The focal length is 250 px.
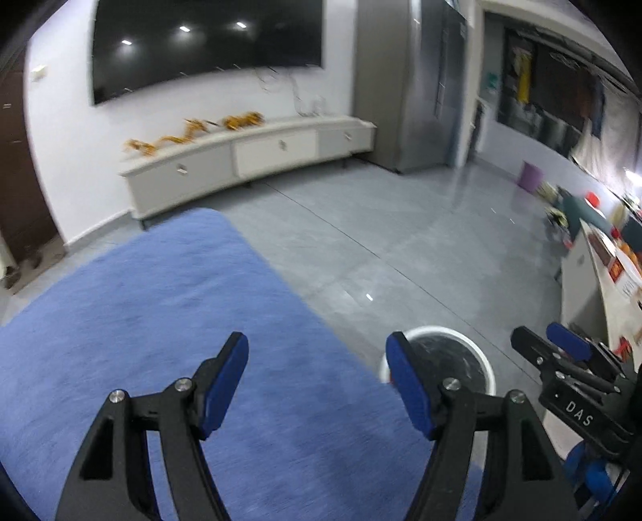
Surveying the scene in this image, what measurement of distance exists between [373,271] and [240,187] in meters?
1.103

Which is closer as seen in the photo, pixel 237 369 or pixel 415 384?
pixel 415 384

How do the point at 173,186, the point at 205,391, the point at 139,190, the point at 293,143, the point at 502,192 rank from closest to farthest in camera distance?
the point at 205,391
the point at 139,190
the point at 173,186
the point at 293,143
the point at 502,192

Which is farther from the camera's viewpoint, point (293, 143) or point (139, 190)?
point (293, 143)

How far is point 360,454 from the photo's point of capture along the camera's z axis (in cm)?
14.4

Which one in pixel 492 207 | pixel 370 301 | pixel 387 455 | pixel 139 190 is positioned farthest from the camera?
pixel 492 207

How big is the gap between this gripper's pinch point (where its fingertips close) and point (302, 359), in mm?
88

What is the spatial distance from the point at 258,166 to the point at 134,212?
78.7 centimetres

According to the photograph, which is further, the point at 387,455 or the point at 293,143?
the point at 293,143

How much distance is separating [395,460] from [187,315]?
23.8 centimetres

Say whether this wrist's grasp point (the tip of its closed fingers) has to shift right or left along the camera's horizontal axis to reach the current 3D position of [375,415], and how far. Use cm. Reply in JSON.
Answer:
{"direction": "right", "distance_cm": 4.6}

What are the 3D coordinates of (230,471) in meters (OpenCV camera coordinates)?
(-0.065, 0.150, 0.129)

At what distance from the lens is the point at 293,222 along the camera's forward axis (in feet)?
4.121

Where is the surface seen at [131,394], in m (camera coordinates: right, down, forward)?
(-0.175, 0.117, 0.161)

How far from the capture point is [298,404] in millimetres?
175

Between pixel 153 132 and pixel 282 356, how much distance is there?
5.005ft

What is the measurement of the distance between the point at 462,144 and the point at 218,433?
3.013 m

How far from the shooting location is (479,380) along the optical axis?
1.328 feet

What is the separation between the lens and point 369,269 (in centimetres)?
100.7

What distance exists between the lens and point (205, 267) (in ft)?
0.945

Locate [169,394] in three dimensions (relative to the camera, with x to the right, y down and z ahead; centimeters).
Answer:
(-4.9, 4.1, 6.4)

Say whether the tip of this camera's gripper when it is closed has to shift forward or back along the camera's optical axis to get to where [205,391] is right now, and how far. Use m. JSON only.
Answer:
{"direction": "back", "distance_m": 0.062}

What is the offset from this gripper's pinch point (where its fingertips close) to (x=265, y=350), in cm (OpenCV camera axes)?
(-4.7, 3.8, 8.0)

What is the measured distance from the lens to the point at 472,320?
32.03 inches

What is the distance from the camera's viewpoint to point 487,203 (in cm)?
169.3

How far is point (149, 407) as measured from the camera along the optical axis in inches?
2.40

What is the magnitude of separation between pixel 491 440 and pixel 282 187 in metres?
1.662
